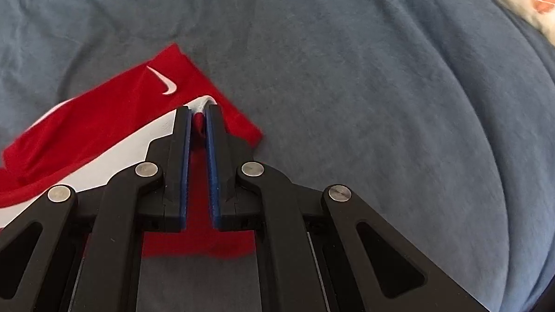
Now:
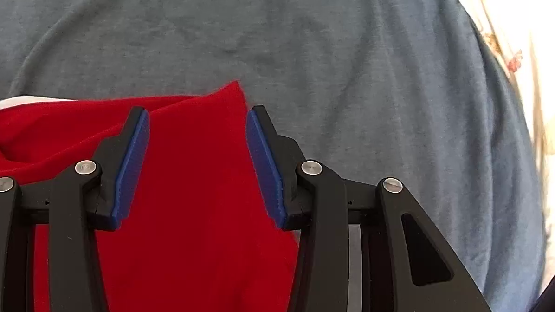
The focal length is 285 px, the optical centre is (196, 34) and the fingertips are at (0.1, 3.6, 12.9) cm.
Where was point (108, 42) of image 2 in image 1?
[102, 60]
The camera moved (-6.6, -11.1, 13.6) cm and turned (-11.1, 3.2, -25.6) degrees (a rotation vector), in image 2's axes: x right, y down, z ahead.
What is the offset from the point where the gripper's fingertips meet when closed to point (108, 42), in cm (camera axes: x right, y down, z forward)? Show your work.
Same point in image 1: (102, 60)
Lens distortion: small
With the camera's turn undone = (102, 60) rotated by (11.1, -3.2, 25.6) degrees = (93, -42)
Shift in y = -42 - 42 = -84 px
Pixels from centre = -42 - 34 = -76 px
Depth = (focal length * move down - pixels from centre * move ahead) / shift = (285 * (-11.1) - (-76) * 13.6) / (-84) = (-3163.5 - (-1033.6)) / (-84) = -2129.9 / (-84) = 25.4 cm
Right of the camera ≈ -8.1 cm
Down from the camera ≈ 0.8 cm
Offset = (right, down, depth) - fingertips = (-8.1, 0.8, 25.4) - (0.1, 3.6, 12.9) = (-8.2, -2.8, 12.5) cm
Between the fingers? no
